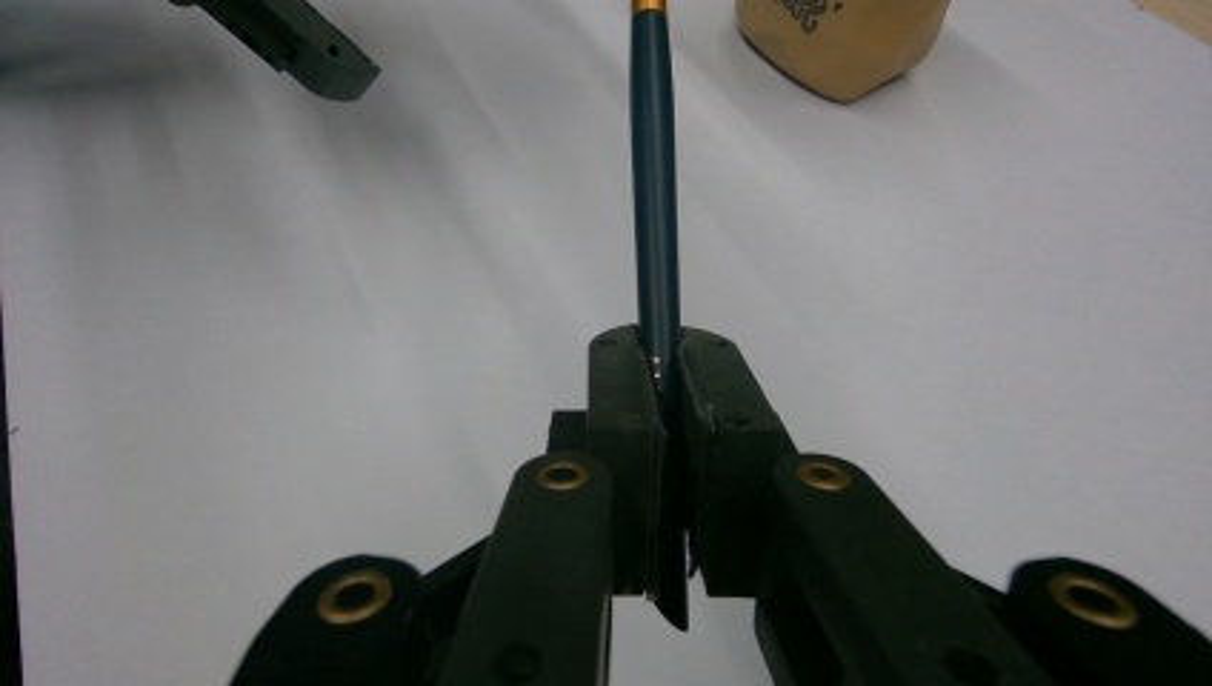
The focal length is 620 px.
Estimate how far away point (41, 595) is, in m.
0.152
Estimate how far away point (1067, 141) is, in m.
0.254
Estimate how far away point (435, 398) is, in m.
0.183
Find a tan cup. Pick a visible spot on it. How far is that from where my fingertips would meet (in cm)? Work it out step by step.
Where the fingertips would meet: at (654, 378), depth ≈ 11.2 cm
Tan cup: at (844, 44), depth ≈ 23.9 cm
Ahead = object depth - fingertip depth = 23.9 - 11.2 = 12.7 cm
Right of the fingertips ≈ 8.4 cm
Down from the fingertips ≈ -12.2 cm
Straight-line distance = √(ahead² + right² + down²) = √(12.7² + 8.4² + (-12.2)²) = 19.5 cm
